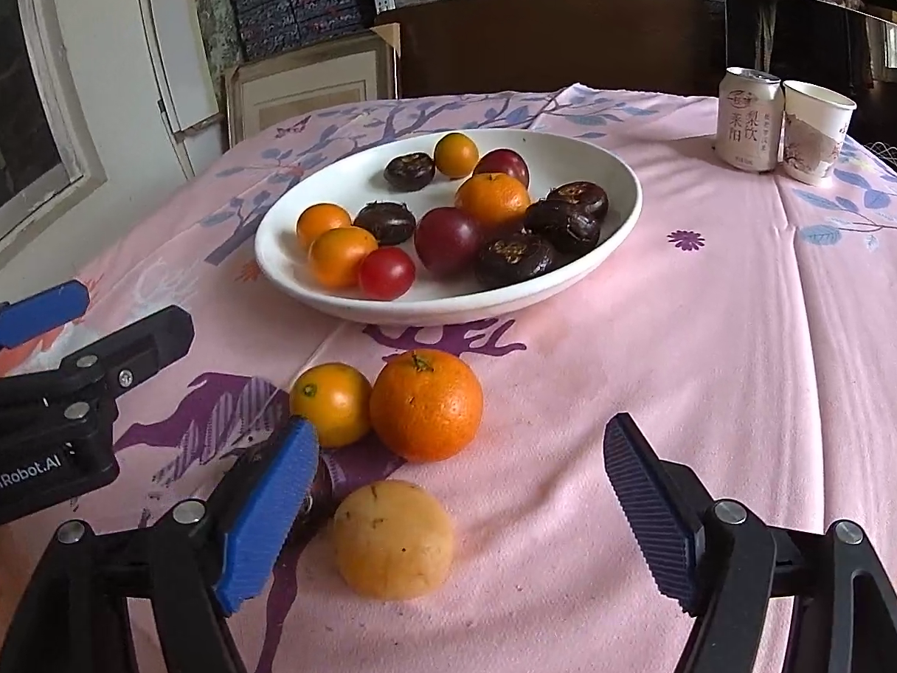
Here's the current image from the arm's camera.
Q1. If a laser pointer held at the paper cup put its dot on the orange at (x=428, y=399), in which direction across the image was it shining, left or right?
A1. left

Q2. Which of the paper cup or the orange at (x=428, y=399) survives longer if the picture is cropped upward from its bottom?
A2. the paper cup

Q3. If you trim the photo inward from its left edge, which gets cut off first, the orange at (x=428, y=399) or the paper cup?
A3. the orange

